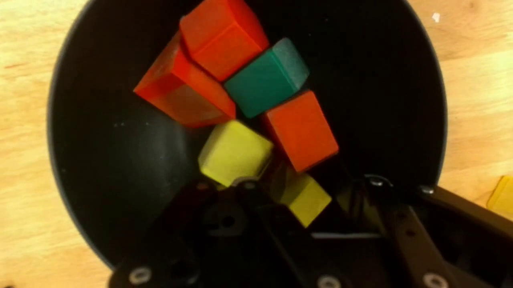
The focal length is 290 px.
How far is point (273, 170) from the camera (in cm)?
15.2
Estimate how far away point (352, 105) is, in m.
0.166
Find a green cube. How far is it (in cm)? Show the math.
Location: (264, 82)
Edges: (254, 60), (284, 101)
Apparent span = √((284 − 254)² + (101 − 60)²) = 51 px
Physical span ≈ 2.4 cm
Distance from the camera = focal length × physical span / apparent span = 290 × 2.4 / 51 = 13.6 cm
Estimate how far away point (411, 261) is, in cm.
7.6
